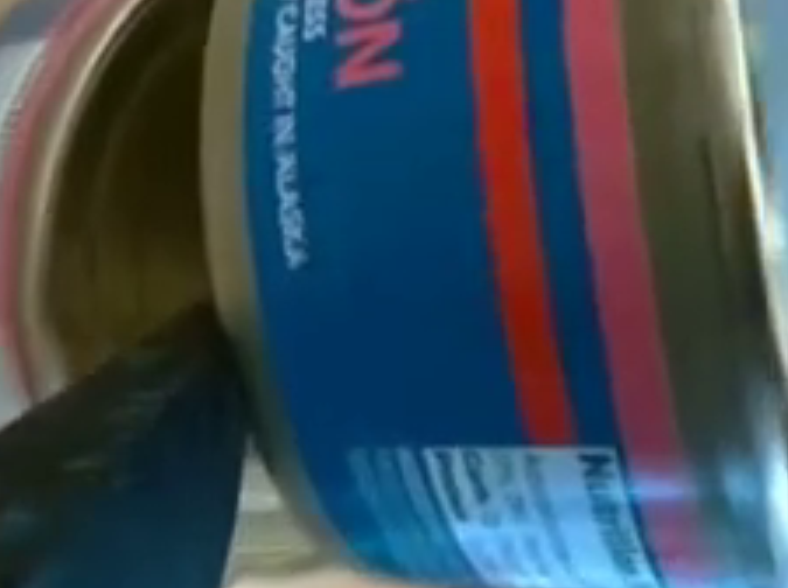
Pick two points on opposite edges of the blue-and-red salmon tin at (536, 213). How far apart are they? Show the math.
Physical size ≈ 4.6 cm
Endpoints: (211, 266), (764, 177)
Apparent size = sqrt((764 - 211)^2 + (266 - 177)^2) = 560 px
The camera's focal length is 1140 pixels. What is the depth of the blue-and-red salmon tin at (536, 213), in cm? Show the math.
Depth = focal length * physical size / apparent size = 1140 * 4.6 / 560 = 9.4 cm
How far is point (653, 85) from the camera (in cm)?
8.6
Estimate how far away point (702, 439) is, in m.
0.09
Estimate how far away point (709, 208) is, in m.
0.08
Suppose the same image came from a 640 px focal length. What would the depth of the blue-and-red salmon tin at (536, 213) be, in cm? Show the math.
Depth = focal length * physical size / apparent size = 640 * 4.6 / 560 = 5.3 cm
